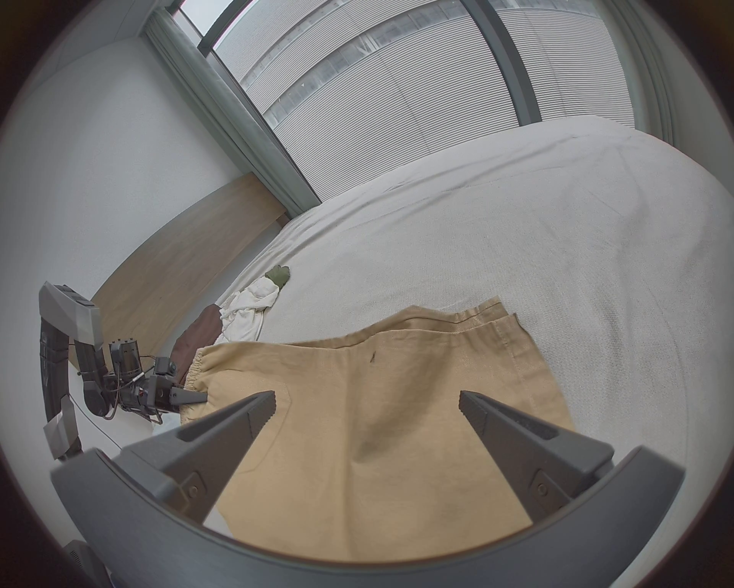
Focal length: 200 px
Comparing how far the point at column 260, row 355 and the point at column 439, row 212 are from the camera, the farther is the point at column 439, row 212.
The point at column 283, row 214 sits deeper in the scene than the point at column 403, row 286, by 1.080 m.
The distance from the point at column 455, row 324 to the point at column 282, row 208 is 1.482 m.
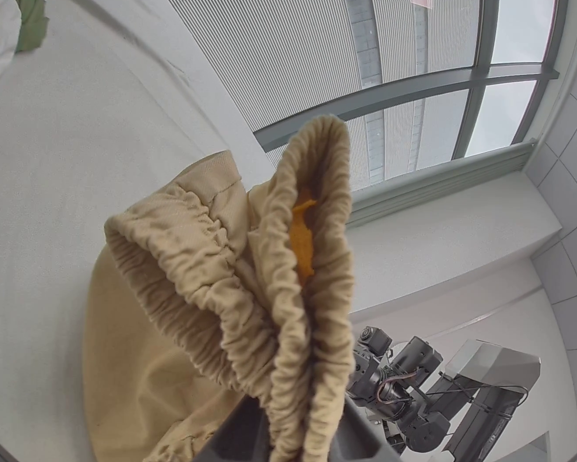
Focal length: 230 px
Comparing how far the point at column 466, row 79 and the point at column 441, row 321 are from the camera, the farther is the point at column 441, row 321.
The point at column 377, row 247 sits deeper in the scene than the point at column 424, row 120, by 0.563 m.
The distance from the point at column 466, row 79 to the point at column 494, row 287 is 2.220 m.
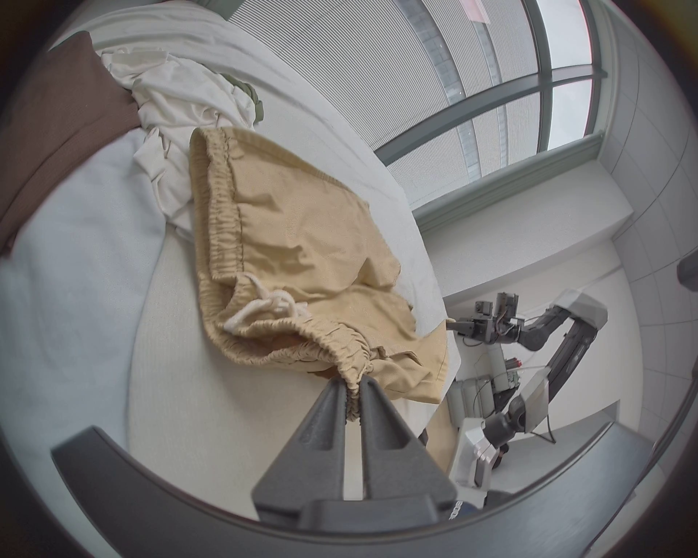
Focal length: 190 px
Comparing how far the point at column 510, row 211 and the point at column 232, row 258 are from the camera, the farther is the point at column 510, row 211.
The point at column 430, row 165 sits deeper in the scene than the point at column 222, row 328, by 1.224 m.
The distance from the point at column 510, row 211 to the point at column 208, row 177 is 2.424 m.
